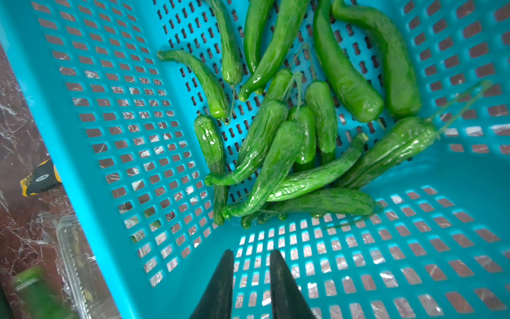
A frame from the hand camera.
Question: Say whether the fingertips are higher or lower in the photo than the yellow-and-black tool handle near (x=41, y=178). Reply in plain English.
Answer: The fingertips are lower in the photo.

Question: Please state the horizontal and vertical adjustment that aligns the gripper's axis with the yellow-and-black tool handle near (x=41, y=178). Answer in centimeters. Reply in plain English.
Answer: To center the yellow-and-black tool handle near (x=41, y=178) on the tool axis, the gripper moves 30.8 centimeters left and 5.5 centimeters down.

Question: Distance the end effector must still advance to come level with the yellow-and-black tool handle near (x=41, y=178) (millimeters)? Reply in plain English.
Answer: The approach-axis offset between the TCP and the yellow-and-black tool handle near (x=41, y=178) is 155 millimeters.

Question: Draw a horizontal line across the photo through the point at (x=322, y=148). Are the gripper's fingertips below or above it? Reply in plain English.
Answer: The gripper's fingertips appear below the point at (x=322, y=148) in the photo.

